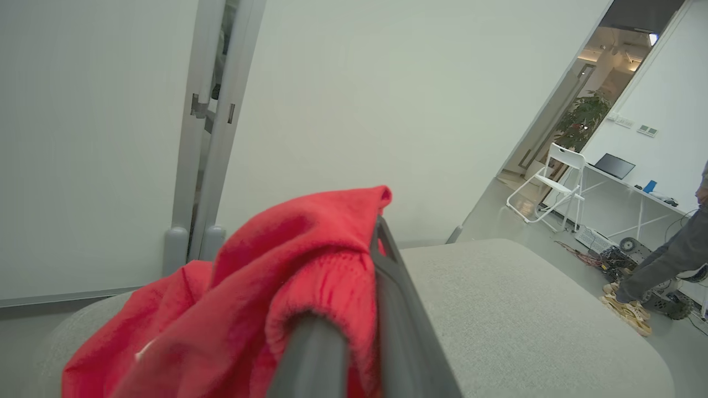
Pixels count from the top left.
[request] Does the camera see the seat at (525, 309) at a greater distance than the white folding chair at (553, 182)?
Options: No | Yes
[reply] No
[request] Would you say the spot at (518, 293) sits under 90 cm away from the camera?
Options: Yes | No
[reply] Yes
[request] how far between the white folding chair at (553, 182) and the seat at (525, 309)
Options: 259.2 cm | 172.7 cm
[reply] 259.2 cm
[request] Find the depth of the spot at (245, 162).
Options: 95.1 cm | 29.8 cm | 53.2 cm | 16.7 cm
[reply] 53.2 cm
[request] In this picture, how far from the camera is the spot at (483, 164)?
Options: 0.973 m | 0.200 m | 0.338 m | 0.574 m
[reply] 0.973 m
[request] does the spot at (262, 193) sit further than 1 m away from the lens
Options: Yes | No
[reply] No
